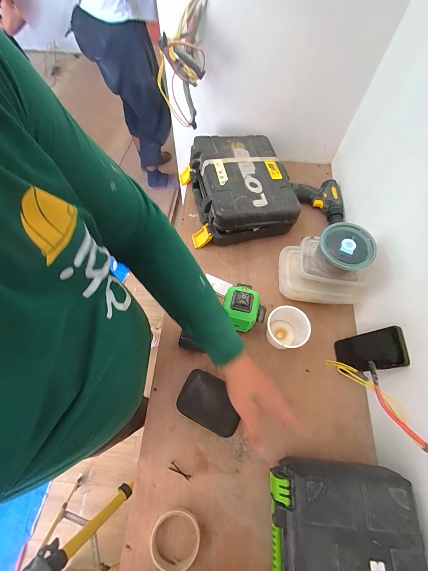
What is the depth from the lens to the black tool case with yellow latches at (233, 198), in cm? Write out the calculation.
Edge pixels: (181, 182), (290, 182)
Real size across the view ≈ 33.0 cm
Apparent size = 290 − 181 = 109 px
Focal length ≈ 260 px
Depth = focal length × real size ÷ apparent size = 260 × 33.0 ÷ 109 = 78.7 cm
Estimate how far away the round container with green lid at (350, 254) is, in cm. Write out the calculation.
Edge pixels: (316, 248), (376, 248)
Real size across the view ≈ 13.2 cm
Apparent size = 376 − 316 = 60 px
Depth = focal length × real size ÷ apparent size = 260 × 13.2 ÷ 60 = 57.2 cm
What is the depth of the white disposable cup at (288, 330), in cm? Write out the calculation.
Edge pixels: (266, 329), (311, 329)
Real size across the view ≈ 10.9 cm
Apparent size = 311 − 266 = 45 px
Depth = focal length × real size ÷ apparent size = 260 × 10.9 ÷ 45 = 63.0 cm
